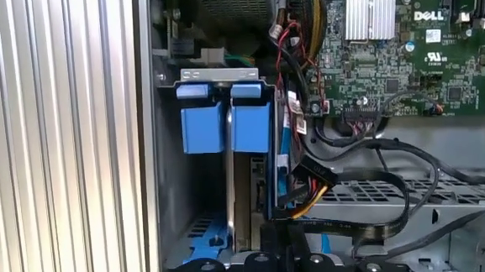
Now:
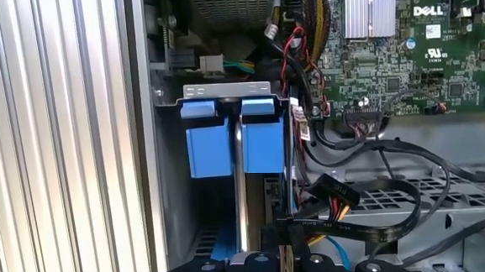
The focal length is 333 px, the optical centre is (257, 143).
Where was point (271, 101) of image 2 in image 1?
[258, 85]
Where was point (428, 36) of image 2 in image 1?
[428, 40]
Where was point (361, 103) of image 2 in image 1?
[359, 102]
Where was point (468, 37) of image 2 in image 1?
[468, 42]
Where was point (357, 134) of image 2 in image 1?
[355, 132]
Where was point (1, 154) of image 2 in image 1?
[26, 137]
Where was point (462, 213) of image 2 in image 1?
[449, 209]
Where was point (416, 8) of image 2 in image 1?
[417, 13]
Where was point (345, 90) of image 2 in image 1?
[344, 89]
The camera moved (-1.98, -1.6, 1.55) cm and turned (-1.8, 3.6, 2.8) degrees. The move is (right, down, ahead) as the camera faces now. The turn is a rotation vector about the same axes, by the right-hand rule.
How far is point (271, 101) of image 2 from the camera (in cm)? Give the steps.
Match in image 1: (258, 85)
Lens distortion: small
With the camera's turn undone = (258, 85) rotated by (1.8, -3.6, -2.8) degrees = (234, 75)
Shift in x = 234 - 271 = -37 px
Pixels from centre = 234 - 257 = -23 px
Depth = (focal length · move right - pixels from centre · move ahead) / shift = (333 · (-1.98) - (-23) · 1.55) / (-37) = (-659.34 - (-35.65)) / (-37) = -623.69 / (-37) = 16.9 cm
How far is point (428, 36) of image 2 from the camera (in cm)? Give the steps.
Match in image 1: (428, 40)
Lens distortion: small
With the camera's turn undone = (428, 40) rotated by (1.8, -3.6, -2.8) degrees = (399, 24)
Shift in x = 399 - 428 = -29 px
Pixels from centre = 399 - 257 = 142 px
Depth = (focal length · move right - pixels from centre · move ahead) / shift = (333 · (-1.98) - 142 · 1.55) / (-29) = (-659.34 - 220.1) / (-29) = -879.44 / (-29) = 30.3 cm
